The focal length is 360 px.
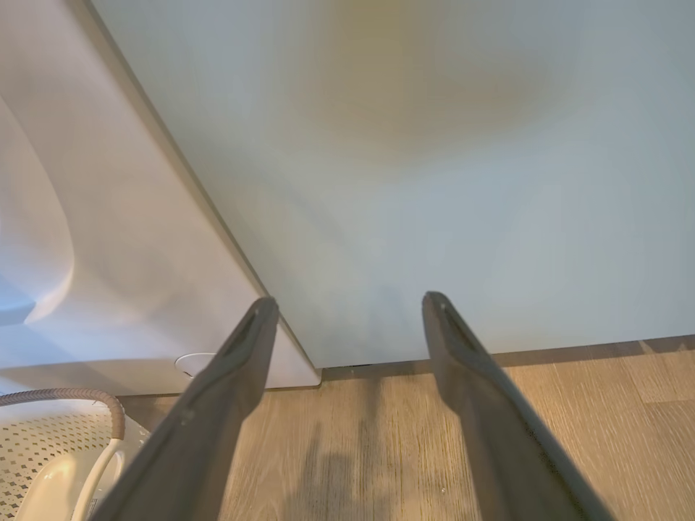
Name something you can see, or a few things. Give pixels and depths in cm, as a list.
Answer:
- big white front-loading washing machine [106, 239]: 26.5 cm
- pale green cabinet panel [469, 145]: 20.6 cm

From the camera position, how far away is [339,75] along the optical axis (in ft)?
0.583

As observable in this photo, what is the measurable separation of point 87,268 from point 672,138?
0.427 m

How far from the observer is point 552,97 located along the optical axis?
7.27 inches

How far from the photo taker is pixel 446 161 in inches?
8.42

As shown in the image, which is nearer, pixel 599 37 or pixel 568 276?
pixel 599 37

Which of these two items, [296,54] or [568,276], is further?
[568,276]

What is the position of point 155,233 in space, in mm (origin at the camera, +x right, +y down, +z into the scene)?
(-141, -20, 259)

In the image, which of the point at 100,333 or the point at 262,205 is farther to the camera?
the point at 100,333

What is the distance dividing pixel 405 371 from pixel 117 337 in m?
0.351

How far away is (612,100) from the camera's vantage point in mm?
185

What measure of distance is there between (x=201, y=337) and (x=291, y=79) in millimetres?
288

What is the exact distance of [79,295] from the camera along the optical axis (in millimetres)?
321

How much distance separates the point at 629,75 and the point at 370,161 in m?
0.142

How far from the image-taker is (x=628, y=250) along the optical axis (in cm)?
27.1

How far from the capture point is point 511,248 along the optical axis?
0.270 metres

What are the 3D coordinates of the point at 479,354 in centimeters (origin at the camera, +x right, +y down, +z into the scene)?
(3.1, 2.2, 8.3)

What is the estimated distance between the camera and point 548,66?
0.567 feet
